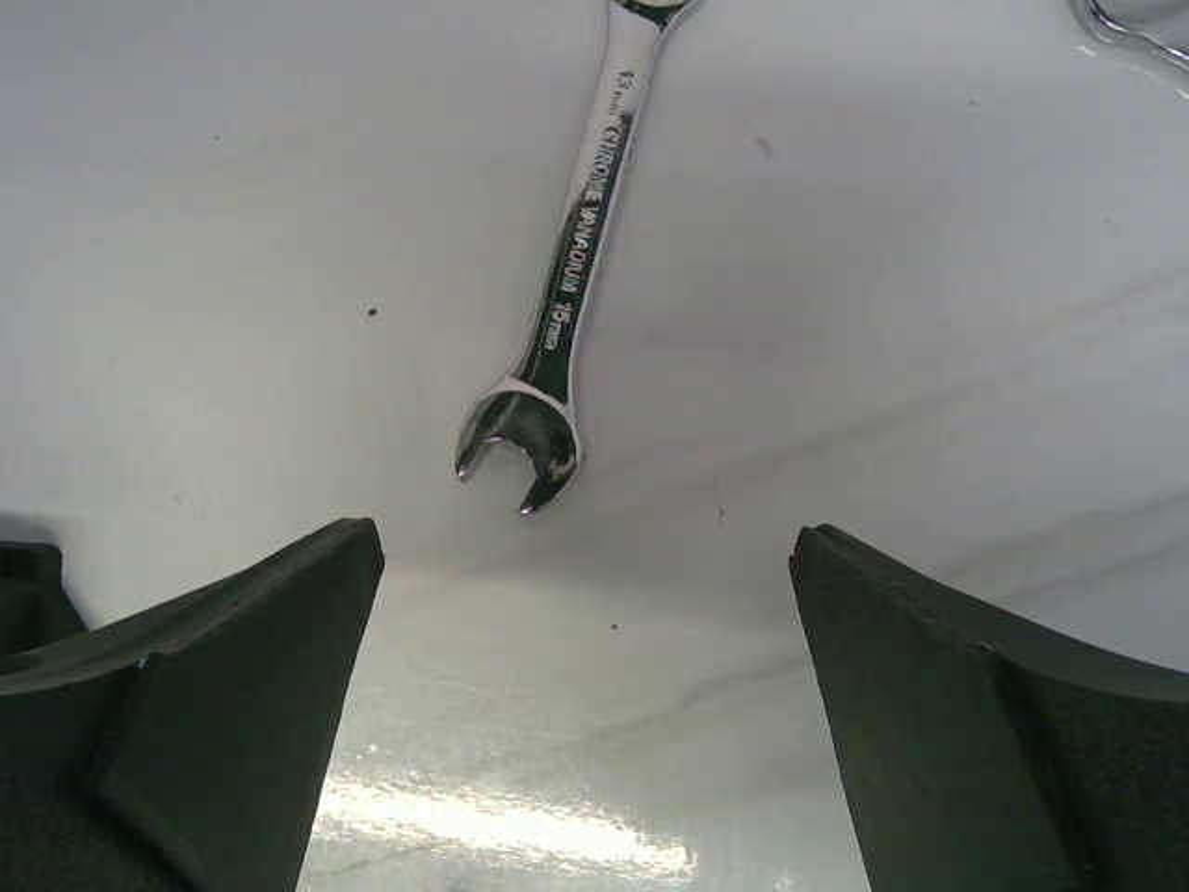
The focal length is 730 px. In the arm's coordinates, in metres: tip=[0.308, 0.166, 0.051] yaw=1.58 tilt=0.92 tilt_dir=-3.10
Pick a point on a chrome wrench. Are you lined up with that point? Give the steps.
Chrome wrench: at (526, 413)
Where the gripper would land if it went straight down: (586, 527)
Error right in the image ~ -0.014 m
Error up in the image ~ 0.029 m
Image right, in the arm's axes = (cos(yaw), sin(yaw)) = (cos(1.58), sin(1.58)) = (-0.009, 1.000)
Image up, in the arm's axes = (-sin(yaw), cos(yaw)) = (-1.000, -0.009)
Move = error right * image right + error up * image up = -0.014 * (-0.009, 1.000) + 0.029 * (-1.000, -0.009) = (-0.029, -0.014) m
Target = tip + move = (0.308, 0.166) + (-0.029, -0.014) = (0.279, 0.152) m
Length of the move = sqrt((-0.029)**2 + (-0.014)**2) = 0.032 m
Lined up (within 0.02 m)? 0.032 >= 0.02, so no
